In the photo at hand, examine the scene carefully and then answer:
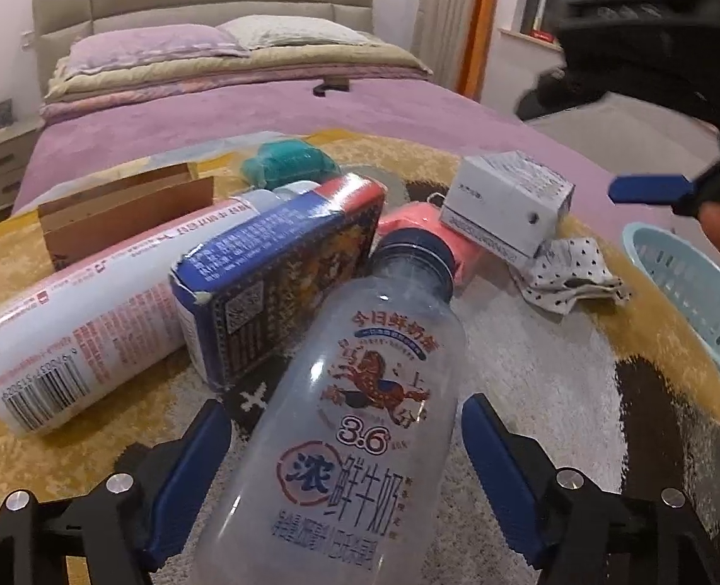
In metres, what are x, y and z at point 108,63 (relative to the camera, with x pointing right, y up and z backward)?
(-0.895, 0.838, -0.997)

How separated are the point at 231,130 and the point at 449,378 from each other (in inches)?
36.45

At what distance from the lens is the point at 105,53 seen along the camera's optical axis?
3.308ft

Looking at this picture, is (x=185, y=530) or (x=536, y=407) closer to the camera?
(x=185, y=530)

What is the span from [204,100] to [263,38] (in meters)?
0.509

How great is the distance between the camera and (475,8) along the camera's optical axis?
181.7 cm

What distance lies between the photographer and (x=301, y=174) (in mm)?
235

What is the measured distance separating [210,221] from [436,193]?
18.0 centimetres

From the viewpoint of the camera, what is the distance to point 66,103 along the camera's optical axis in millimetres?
911

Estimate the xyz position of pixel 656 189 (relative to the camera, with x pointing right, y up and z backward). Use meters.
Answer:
(0.159, 0.056, -0.158)

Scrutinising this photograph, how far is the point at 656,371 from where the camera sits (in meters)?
0.181

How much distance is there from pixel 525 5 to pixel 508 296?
8.085ft

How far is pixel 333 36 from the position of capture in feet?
4.867

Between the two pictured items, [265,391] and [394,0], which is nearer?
[265,391]

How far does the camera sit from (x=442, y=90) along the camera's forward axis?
157.9cm

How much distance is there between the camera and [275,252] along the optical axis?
0.116 m

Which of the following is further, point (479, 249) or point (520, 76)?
point (520, 76)
